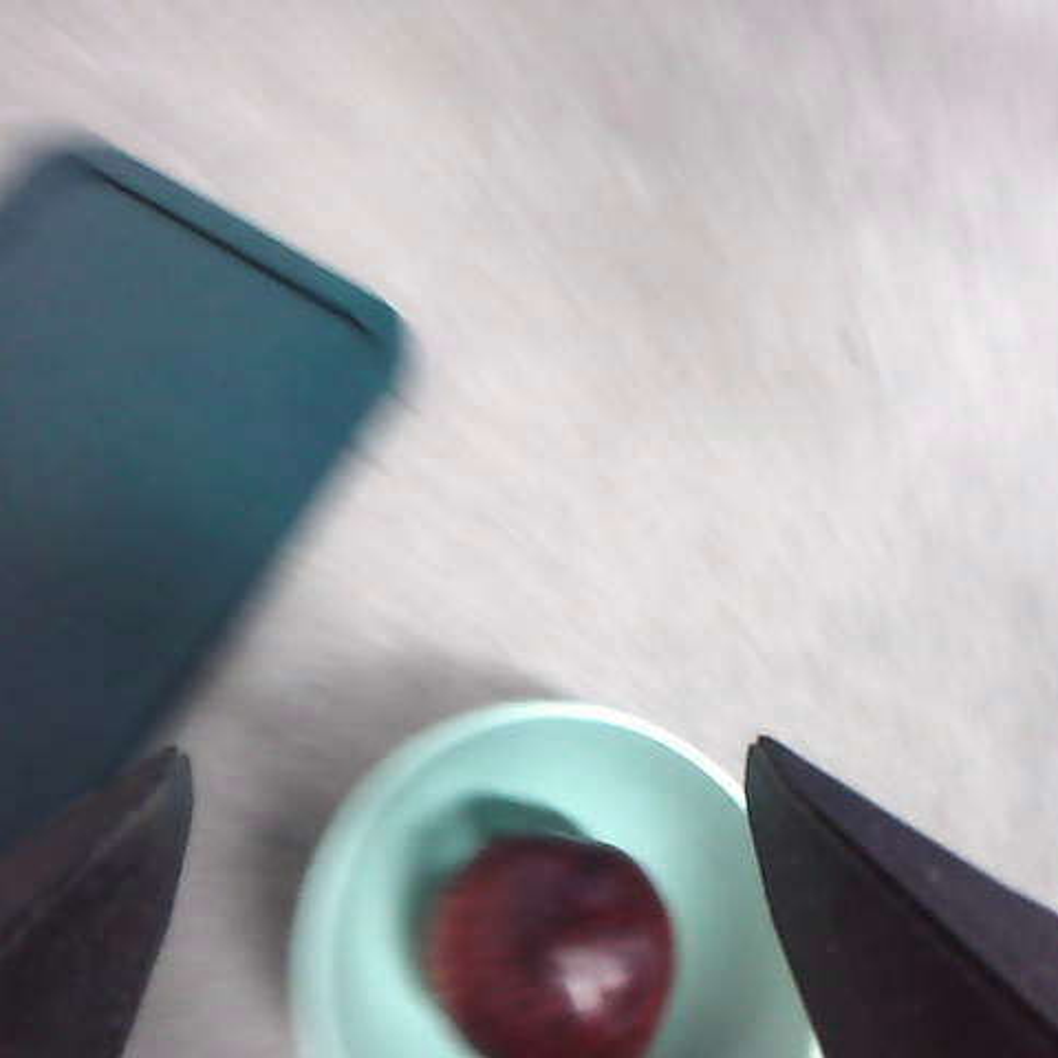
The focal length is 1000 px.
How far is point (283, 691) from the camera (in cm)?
31.0
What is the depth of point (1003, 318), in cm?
38.8
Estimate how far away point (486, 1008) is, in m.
0.235
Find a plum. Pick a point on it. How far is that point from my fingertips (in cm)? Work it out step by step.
Where the fingertips would meet: pixel (480, 770), depth ≈ 12.3 cm
Plum: pixel (549, 951), depth ≈ 23.1 cm
Forward = object depth - fingertip depth = 23.1 - 12.3 = 10.8 cm
Right of the fingertips ≈ 1.7 cm
Down from the fingertips ≈ 6.7 cm
Distance = √(forward² + right² + down²) = √(10.8² + 1.7² + 6.7²) = 12.8 cm
